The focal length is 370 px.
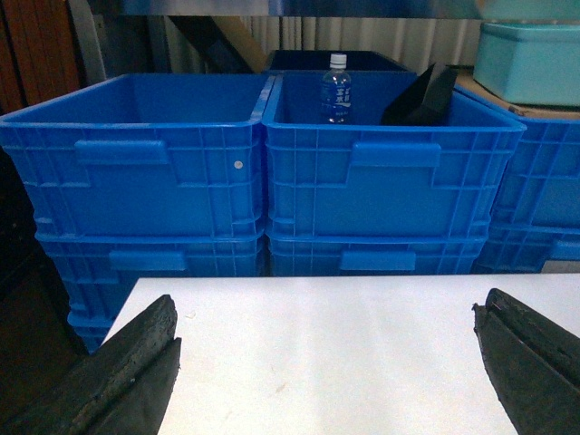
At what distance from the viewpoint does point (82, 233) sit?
0.49 metres

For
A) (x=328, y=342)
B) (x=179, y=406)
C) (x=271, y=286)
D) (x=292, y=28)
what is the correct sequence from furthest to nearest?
(x=292, y=28) > (x=271, y=286) > (x=328, y=342) > (x=179, y=406)

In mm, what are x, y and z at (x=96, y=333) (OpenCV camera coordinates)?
(-321, 173, 583)

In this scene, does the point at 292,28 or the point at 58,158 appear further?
the point at 292,28

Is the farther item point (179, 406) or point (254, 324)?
point (254, 324)

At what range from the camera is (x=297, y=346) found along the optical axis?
404mm

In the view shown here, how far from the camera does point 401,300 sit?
0.47 meters

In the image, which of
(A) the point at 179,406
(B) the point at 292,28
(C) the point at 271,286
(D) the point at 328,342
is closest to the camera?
(A) the point at 179,406

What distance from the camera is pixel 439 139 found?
1.392ft

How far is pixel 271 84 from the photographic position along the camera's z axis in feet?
2.14

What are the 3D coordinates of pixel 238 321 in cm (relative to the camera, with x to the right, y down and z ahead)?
(-7.0, 11.4, 43.6)

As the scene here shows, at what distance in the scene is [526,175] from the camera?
0.49m

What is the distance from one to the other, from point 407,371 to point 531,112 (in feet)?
1.22

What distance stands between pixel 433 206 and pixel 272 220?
0.693ft

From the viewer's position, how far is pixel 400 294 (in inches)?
18.81

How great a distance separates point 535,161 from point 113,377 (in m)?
0.55

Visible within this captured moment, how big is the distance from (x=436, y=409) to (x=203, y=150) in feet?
1.18

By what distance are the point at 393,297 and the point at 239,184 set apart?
0.797 ft

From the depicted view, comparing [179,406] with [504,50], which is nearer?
[179,406]

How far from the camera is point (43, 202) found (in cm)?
46.5

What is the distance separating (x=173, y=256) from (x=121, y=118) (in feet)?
1.25

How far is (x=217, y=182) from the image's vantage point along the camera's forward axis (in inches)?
17.68

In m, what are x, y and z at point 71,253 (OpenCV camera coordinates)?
(-0.312, 0.038, 0.503)
